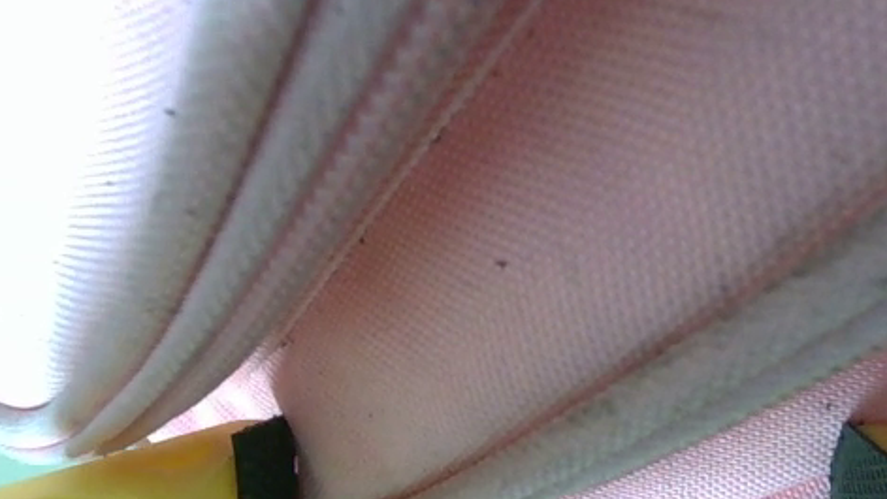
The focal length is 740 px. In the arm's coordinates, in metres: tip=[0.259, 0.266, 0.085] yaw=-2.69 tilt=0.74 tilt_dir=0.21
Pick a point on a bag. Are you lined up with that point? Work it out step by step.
Bag: at (573, 123)
Going straight down, the gripper lands at: (566, 458)
Error right in the picture ≈ 0.006 m
Error up in the picture ≈ 0.045 m
Picture right, in the arm's axes = (cos(yaw), sin(yaw)) = (cos(-2.69), sin(-2.69)) = (-0.900, -0.436)
Picture up, in the arm's axes = (-sin(yaw), cos(yaw)) = (0.436, -0.900)
Move = error right × picture right + error up × picture up = 0.006 × (-0.900, -0.436) + 0.045 × (0.436, -0.900) = (0.014, -0.043) m
New position = tip + move = (0.259, 0.266) + (0.014, -0.043) = (0.273, 0.223) m
Length of the move = √(0.014² + (-0.043)²) = 0.045 m
Lined up (within 0.02 m)? 0.045 ≥ 0.02, so no
